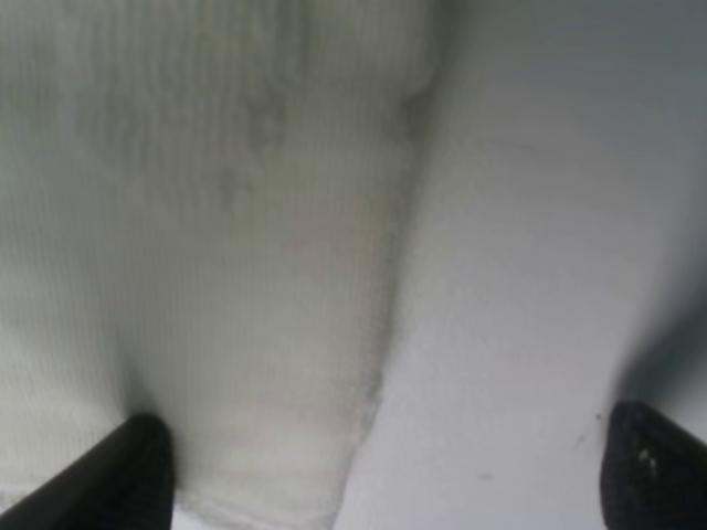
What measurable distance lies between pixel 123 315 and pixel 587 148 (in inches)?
2.82

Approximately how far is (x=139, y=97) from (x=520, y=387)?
77 millimetres

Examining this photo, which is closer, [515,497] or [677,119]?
[677,119]

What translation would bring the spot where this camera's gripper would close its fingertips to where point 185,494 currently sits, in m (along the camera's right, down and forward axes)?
(-0.036, 0.012, 0.003)

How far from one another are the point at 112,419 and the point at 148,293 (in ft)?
0.09

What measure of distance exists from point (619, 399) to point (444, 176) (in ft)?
0.18

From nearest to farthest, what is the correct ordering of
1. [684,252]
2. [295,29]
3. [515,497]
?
[295,29] → [684,252] → [515,497]

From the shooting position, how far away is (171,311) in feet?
0.34

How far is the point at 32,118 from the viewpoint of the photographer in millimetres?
84

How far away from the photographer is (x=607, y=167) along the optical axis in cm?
9.5

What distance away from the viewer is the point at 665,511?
0.327ft

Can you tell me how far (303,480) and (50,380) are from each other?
1.91 inches

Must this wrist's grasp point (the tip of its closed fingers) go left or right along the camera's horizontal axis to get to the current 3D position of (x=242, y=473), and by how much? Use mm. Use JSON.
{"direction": "left", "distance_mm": 25}

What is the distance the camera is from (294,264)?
9.8cm

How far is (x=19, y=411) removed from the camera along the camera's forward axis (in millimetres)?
112

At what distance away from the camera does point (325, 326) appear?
10.5 cm

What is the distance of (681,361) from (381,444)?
0.177ft

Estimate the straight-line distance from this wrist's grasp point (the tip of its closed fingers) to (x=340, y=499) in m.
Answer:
0.02

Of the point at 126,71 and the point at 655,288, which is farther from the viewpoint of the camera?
the point at 655,288

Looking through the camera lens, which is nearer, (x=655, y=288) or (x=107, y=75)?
(x=107, y=75)

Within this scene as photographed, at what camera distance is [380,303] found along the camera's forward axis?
0.10 metres

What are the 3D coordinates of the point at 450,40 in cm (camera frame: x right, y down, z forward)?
(1.1, -2.8, 8.3)

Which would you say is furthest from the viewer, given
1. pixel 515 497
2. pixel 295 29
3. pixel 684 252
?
pixel 515 497

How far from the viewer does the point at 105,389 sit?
0.11 metres

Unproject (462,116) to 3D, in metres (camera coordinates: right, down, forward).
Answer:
(0.014, -0.020, 0.089)

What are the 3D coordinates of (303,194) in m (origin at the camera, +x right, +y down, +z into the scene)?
(-0.008, -0.010, 0.092)
